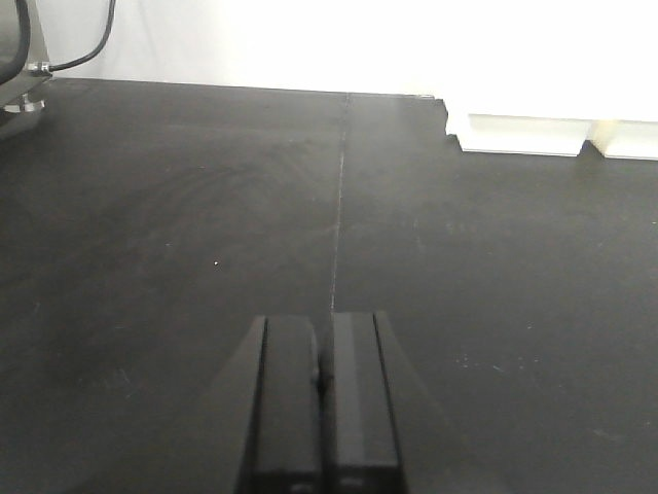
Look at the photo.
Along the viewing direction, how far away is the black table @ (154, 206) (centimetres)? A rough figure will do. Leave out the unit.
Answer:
46
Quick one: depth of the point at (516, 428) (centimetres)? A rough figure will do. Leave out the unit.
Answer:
28
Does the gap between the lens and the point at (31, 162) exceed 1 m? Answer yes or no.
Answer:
No
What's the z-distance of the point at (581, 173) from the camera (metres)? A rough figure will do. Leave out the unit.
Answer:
0.55
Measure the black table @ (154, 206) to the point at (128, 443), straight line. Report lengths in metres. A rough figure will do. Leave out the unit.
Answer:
0.24
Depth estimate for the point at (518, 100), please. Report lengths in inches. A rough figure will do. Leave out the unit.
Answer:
21
